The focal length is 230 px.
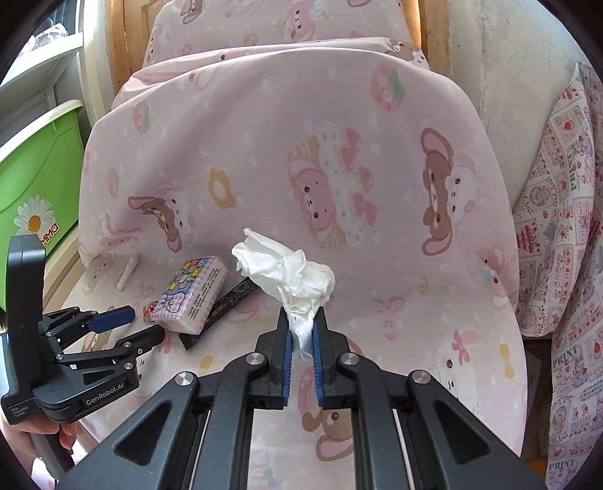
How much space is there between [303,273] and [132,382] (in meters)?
0.14

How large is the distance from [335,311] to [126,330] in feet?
0.72

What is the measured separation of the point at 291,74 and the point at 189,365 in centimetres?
22.8

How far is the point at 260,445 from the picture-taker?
0.12m

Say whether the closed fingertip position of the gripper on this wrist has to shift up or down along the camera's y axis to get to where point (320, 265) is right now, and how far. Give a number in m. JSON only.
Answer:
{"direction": "up", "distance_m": 0.031}

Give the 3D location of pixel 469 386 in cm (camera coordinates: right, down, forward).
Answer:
(13.3, 10.5, 12.5)

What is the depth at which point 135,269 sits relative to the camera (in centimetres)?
25.3

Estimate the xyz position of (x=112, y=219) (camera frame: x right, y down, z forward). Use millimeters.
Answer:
(-210, -38, 192)

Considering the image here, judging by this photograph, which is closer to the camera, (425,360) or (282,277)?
(282,277)

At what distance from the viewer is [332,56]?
0.10 meters

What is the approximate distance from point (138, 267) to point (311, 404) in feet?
0.88

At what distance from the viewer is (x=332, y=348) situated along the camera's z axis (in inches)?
3.43

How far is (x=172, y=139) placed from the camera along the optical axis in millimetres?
143

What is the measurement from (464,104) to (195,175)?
0.21 metres

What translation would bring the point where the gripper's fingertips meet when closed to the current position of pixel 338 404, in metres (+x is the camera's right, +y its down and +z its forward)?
(0.012, 0.015, -0.063)

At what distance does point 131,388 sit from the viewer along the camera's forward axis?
4.18 inches

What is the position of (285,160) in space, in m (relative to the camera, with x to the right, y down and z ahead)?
(-0.011, -0.065, 0.150)

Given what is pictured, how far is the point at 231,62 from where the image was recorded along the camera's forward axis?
0.359 feet

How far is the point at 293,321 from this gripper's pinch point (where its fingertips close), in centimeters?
2.5

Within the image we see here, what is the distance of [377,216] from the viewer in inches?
6.14

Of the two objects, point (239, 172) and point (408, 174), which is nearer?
point (408, 174)

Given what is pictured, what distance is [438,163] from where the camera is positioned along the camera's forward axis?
0.450 feet

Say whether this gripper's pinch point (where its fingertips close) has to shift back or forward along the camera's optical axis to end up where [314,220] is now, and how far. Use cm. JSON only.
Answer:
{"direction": "forward", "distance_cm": 4.7}

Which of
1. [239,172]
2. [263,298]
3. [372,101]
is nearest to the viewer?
[372,101]

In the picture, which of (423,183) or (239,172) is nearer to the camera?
(423,183)

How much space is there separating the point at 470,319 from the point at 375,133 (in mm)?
177

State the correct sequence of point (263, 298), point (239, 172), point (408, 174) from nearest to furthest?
1. point (408, 174)
2. point (239, 172)
3. point (263, 298)
